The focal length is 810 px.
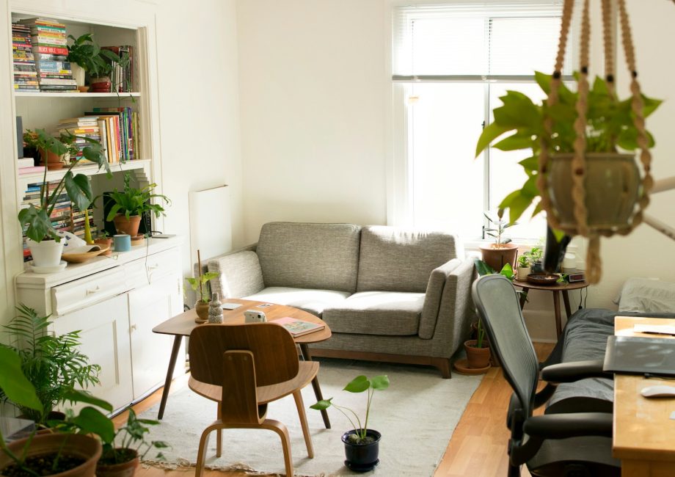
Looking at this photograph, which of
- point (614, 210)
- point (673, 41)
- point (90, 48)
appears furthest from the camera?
point (673, 41)

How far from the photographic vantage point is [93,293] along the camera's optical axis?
4.23 metres

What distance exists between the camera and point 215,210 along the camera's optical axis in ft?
19.3

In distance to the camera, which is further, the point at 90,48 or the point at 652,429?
the point at 90,48

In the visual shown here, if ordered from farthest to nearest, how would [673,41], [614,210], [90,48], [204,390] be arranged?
[673,41], [90,48], [204,390], [614,210]

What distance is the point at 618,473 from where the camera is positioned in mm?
2598

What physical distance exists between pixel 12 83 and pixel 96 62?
695 mm

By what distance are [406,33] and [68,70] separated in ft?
8.12

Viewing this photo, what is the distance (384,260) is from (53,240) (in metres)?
2.45

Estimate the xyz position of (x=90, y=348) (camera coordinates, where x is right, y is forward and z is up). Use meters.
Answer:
(-1.29, 4.24, -0.57)

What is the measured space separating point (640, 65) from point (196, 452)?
12.2 ft

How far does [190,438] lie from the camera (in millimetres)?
4191

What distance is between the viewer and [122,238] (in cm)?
455

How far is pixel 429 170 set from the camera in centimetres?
605

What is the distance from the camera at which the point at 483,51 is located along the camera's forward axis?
5.72 m

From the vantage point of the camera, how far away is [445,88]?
5910 millimetres

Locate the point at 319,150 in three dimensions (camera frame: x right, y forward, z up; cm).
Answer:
(-14, 618, 67)

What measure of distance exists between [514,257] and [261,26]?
103 inches

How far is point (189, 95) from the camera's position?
5598 millimetres

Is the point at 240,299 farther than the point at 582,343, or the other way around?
the point at 240,299

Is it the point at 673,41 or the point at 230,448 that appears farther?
the point at 673,41

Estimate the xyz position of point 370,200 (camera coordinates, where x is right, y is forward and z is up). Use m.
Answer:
(0.24, 6.09, 0.28)

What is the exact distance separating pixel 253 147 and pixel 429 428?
9.72ft
